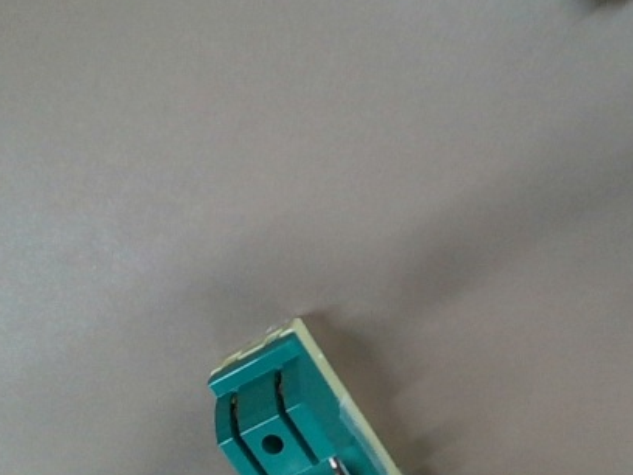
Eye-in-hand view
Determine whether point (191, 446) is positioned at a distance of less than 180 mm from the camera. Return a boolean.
False
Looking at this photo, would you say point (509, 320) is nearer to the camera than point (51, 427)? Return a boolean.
True
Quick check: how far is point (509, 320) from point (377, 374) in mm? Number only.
64
